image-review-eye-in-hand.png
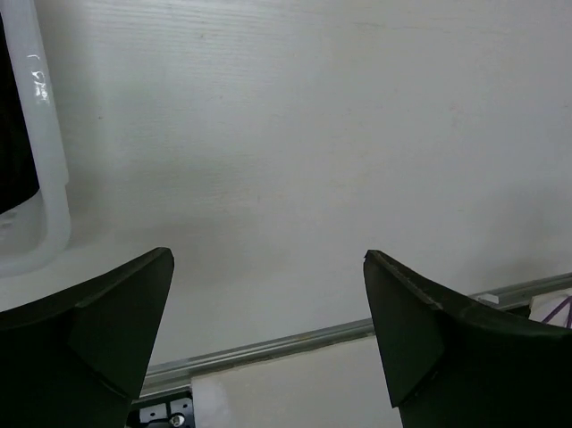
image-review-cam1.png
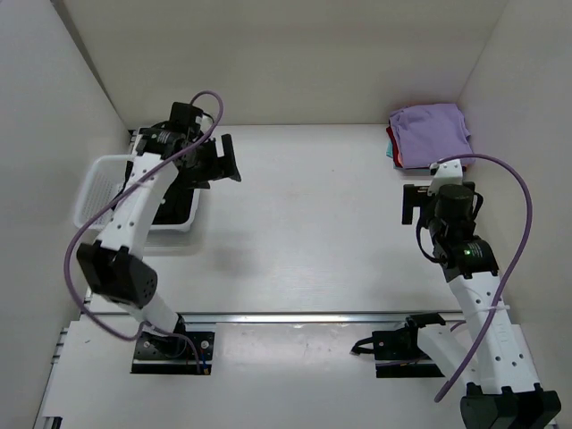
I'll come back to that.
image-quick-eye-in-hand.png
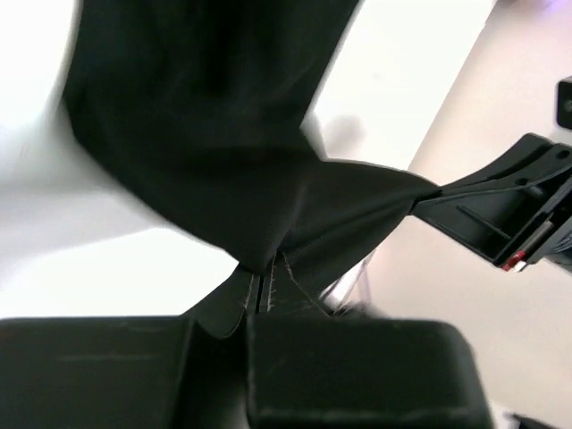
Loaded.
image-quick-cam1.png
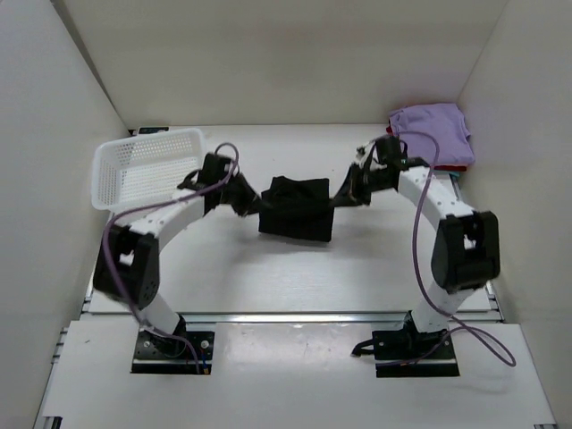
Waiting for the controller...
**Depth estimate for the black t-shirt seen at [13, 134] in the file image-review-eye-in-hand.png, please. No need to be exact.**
29 centimetres

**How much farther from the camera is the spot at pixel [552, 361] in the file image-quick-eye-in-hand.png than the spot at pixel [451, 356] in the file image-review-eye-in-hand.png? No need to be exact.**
56 centimetres

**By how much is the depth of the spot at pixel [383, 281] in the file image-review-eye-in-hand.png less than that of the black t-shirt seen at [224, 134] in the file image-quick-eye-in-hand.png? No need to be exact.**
10 centimetres

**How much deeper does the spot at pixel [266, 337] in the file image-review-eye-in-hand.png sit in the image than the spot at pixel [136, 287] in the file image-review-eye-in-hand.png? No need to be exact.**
35 centimetres

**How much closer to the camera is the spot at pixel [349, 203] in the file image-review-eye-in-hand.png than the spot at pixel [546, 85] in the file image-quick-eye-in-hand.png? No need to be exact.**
16 centimetres

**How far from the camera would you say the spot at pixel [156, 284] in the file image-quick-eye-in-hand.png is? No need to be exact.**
30 centimetres

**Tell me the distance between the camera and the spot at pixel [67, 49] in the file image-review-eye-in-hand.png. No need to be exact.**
29 centimetres

